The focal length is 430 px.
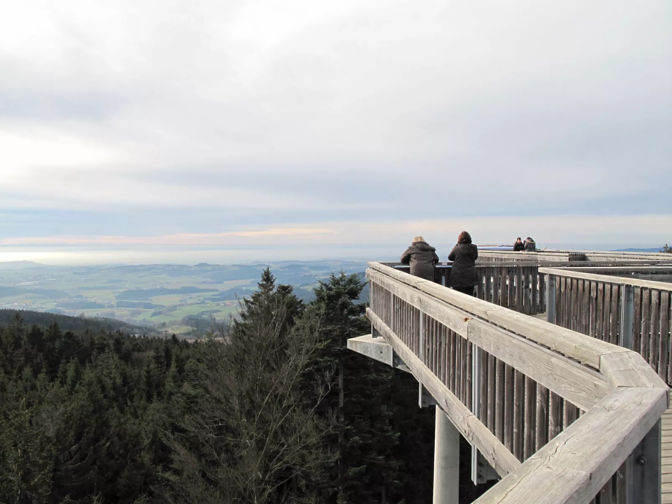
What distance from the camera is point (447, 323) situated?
4504 millimetres

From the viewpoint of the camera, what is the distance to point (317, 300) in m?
28.8

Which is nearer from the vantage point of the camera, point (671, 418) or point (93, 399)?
point (671, 418)

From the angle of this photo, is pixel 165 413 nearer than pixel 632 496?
No

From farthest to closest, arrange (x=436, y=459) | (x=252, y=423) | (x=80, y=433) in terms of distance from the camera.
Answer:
(x=80, y=433)
(x=252, y=423)
(x=436, y=459)

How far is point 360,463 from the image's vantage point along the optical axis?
28.7m

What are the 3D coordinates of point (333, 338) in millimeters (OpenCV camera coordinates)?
(-170, 5438, 26797)

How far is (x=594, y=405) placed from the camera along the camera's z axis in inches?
71.6

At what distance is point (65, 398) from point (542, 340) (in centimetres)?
4422

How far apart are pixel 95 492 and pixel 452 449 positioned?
110 feet

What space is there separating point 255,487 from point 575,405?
64.4 feet

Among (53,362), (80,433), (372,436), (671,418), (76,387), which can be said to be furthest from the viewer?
(53,362)

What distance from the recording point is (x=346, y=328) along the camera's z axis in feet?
90.8

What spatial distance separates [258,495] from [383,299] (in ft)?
48.8

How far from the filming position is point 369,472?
29438 mm

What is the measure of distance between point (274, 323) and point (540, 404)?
2392 cm

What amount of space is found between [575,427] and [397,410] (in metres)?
34.8

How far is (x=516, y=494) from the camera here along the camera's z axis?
1.23 metres

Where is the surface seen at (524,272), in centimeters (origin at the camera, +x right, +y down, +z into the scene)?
(417, 45, 952)

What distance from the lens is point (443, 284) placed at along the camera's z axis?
927cm

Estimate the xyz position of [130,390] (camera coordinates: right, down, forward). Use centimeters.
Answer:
(-2402, 1616, 5019)

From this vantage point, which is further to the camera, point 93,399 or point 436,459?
point 93,399

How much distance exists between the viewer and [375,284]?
9805mm
